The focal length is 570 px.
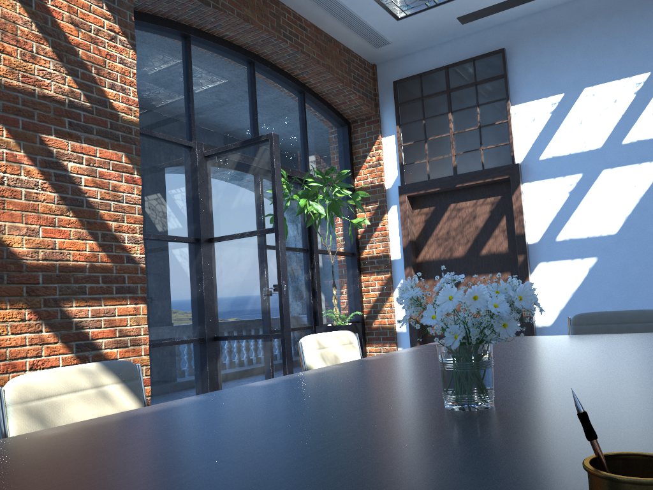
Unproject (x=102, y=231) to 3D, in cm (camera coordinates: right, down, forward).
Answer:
(-138, -22, 348)

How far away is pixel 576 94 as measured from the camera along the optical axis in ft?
18.8

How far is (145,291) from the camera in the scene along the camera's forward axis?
3707 mm

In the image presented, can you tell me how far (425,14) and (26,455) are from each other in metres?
5.85

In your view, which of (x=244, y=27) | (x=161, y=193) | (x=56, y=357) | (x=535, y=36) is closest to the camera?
(x=56, y=357)

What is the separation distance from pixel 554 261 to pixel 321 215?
2.48 metres

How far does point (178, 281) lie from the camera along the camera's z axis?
15.0 ft

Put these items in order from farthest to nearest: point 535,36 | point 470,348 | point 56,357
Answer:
point 535,36, point 56,357, point 470,348

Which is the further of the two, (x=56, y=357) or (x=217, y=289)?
(x=217, y=289)

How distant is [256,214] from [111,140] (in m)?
1.31

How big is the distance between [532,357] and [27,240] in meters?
2.63

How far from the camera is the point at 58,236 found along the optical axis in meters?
3.23

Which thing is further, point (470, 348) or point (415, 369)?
point (415, 369)

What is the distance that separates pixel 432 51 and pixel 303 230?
261cm

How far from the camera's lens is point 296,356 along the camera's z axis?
5.82 m

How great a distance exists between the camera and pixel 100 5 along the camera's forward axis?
363cm

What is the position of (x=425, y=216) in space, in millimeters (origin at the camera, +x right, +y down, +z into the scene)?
(1164, -598, 6634)

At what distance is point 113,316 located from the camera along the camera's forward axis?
3491 mm

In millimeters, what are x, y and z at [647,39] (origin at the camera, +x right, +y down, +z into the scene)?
(3060, -2169, 5385)

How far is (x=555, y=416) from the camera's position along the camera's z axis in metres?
1.08

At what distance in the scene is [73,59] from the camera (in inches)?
135

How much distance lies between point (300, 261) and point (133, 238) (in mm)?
2577

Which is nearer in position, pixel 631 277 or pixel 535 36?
pixel 631 277
